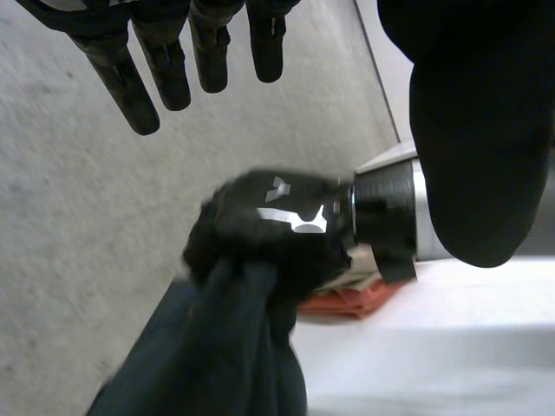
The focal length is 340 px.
- How far away does the orange-red cloth at (355, 299) sit from the point where this was shot in inches?
- 21 inches
- How far away does point (302, 129) sit from the point where this was shot in inches?
- 54 inches
- How far away does point (378, 69) sit from the point where this was shot in inches?
- 98 inches
- How far away does point (293, 47) sit from the point where this was shot in inches?
- 59 inches
- How far away does point (483, 347) sit from the point where this was shot in inches?
- 16 inches
